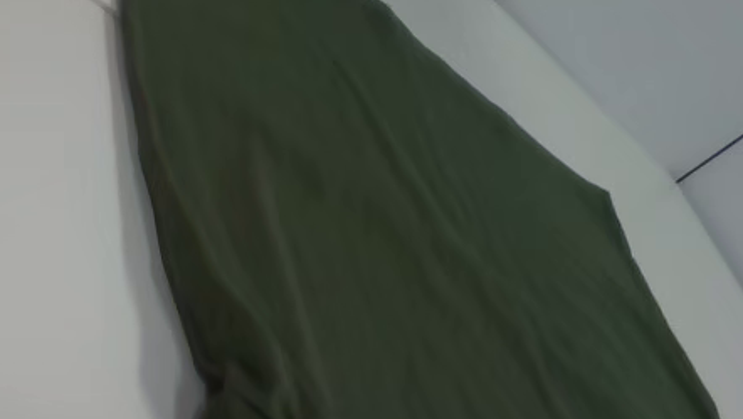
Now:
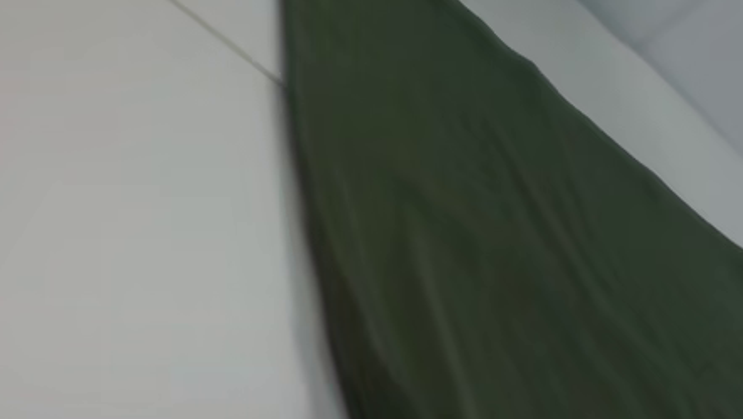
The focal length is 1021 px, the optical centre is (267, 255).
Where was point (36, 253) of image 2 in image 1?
out of view
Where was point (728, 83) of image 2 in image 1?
[579, 27]
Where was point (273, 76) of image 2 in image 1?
[106, 5]
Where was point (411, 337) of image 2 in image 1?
[253, 265]
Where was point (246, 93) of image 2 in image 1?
[78, 23]
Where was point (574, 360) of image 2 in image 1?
[421, 287]
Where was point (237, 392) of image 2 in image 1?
[64, 320]
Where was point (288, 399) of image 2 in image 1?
[120, 326]
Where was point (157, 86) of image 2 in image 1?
out of view
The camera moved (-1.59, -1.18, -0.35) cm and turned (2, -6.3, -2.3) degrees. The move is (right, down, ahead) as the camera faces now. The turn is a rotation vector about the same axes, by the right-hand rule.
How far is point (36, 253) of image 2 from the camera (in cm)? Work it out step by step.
Match in image 1: out of view, so can't triangulate
Depth ≈ 24.7 cm
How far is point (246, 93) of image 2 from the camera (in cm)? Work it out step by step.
Match in image 1: (78, 23)
Lens distortion: small
Corrected for the turn = (78, 23) rotated by (-2, 6.3, 2.3) degrees = (202, 58)
Shift in x = 202 − 246 = -44 px
Pixels from centre = 202 − 267 = -65 px
Depth = (focal length × move right − pixels from centre × move ahead) / shift = (1021 × (-1.59) − (-65) × (-0.35)) / (-44) = (-1623.39 − 22.75) / (-44) = -1646.14 / (-44) = 37.4 cm
